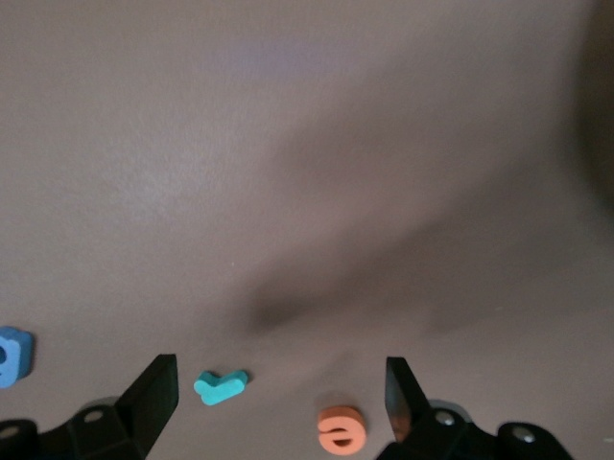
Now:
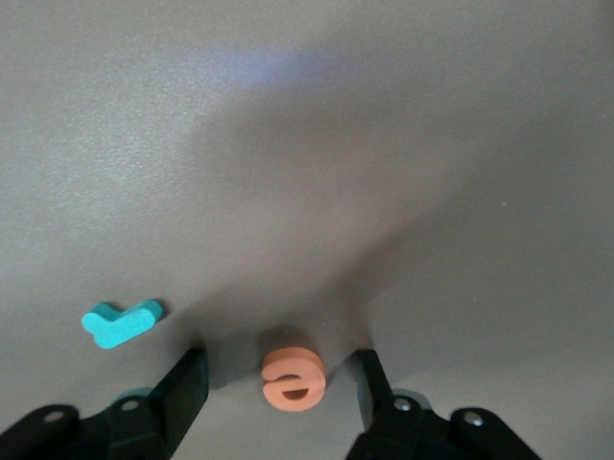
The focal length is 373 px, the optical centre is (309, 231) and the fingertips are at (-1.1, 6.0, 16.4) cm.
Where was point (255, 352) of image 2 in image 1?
[313, 411]
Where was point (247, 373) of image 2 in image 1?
[308, 426]
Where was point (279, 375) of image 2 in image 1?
[331, 428]
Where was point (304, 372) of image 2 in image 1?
[350, 427]
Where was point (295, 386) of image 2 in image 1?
[343, 437]
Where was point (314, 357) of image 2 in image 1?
[357, 416]
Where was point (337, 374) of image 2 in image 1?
[374, 427]
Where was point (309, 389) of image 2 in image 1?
[353, 439]
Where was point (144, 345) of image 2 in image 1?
[237, 405]
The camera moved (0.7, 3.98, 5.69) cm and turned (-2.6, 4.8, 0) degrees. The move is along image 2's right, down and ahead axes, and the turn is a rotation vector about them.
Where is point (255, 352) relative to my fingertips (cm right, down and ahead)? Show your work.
Match in image 1: (313, 411)
Lens distortion: small
Corrected for the turn = (313, 411) rotated by (2.6, -4.8, 0) degrees = (282, 391)
Shift in y = 391 - 352 = 39 px
Pixels from centre = 391 - 231 = 160 px
Depth = (focal length × move down - pixels from centre × move ahead) / shift = (373 × 3.98 - 160 × 5.69) / 39 = (1484.54 - 910.4) / 39 = 574.14 / 39 = 14.7 cm
Right of the camera = (x - centre x) × depth / focal length = (255 - 309) × 14.7 / 373 = -2.1 cm
Down from the camera = (y - centre y) × depth / focal length = (352 - 231) × 14.7 / 373 = 4.8 cm
Offset = (right, down, depth) - fingertips = (-2.1, 4.8, 14.7) - (-1.1, 6.0, 16.4) = (-1.0, -1.2, -1.7) cm
Would the fingertips close on that exact spot? maybe
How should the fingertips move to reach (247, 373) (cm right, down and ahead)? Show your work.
Match in image 1: (308, 426)
Lens distortion: small
Corrected for the turn = (308, 426) rotated by (2.6, -4.8, 0) degrees = (277, 406)
Shift in y = 406 - 373 = 33 px
Pixels from centre = 406 - 231 = 175 px
Depth = (focal length × move down - pixels from centre × move ahead) / shift = (373 × 3.98 - 175 × 5.69) / 33 = (1484.54 - 995.75) / 33 = 488.79 / 33 = 14.8 cm
Right of the camera = (x - centre x) × depth / focal length = (247 - 309) × 14.8 / 373 = -2.5 cm
Down from the camera = (y - centre y) × depth / focal length = (373 - 231) × 14.8 / 373 = 5.6 cm
Offset = (right, down, depth) - fingertips = (-2.5, 5.6, 14.8) - (-1.1, 6.0, 16.4) = (-1.4, -0.4, -1.6) cm
Would the fingertips close on that exact spot? yes
